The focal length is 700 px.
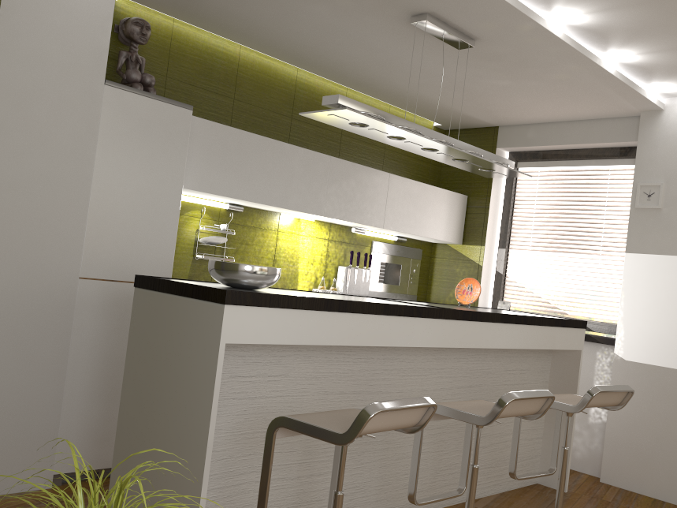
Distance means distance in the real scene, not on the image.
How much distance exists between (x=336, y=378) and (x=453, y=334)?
68 cm

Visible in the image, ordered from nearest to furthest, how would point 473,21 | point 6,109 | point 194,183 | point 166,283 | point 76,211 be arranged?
1. point 166,283
2. point 6,109
3. point 76,211
4. point 473,21
5. point 194,183

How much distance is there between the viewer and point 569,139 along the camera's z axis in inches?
218

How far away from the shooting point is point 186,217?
14.8ft

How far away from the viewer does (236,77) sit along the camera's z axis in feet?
15.5

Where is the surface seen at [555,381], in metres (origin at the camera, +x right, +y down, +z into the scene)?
(1.46, 0.86, 4.71)

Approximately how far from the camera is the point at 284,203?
4.65 metres

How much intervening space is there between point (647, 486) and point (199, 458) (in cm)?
350

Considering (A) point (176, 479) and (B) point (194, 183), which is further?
(B) point (194, 183)

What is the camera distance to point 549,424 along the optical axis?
185 inches

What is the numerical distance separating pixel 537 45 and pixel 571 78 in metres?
0.63

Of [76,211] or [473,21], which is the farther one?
[473,21]

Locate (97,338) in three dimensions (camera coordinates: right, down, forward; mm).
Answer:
(-1254, 441, 3636)

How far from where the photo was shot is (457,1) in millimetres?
3509

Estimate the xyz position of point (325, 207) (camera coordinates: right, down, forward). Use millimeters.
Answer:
(-94, -324, 4914)

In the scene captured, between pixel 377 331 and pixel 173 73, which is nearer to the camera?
pixel 377 331

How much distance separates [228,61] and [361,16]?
117cm

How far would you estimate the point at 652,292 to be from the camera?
485cm

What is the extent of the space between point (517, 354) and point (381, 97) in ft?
7.58

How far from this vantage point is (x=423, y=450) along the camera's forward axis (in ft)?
12.4

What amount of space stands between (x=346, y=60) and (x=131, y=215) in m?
1.85

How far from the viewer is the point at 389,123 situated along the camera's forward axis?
338 centimetres

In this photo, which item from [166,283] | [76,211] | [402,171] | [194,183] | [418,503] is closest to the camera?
[166,283]
